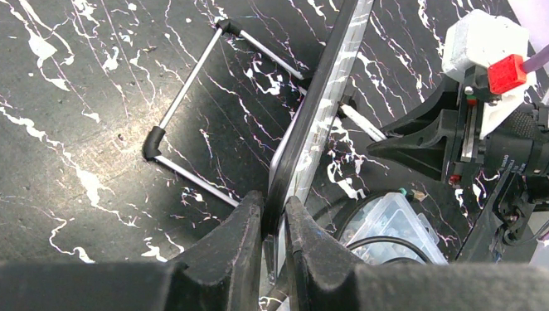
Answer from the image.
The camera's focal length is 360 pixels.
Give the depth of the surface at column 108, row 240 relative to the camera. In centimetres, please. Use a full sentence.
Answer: In camera coordinates, the surface at column 108, row 240 has a depth of 26.9 cm.
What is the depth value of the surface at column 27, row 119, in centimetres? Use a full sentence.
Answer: Relative to the camera, the surface at column 27, row 119 sits at a depth of 25.7 cm.
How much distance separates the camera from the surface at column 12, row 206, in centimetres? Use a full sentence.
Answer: The depth at the surface at column 12, row 206 is 24.4 cm.
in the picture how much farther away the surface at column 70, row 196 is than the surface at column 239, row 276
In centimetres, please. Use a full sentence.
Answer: The additional distance from the camera to the surface at column 70, row 196, beyond the surface at column 239, row 276, is 19.1 cm.
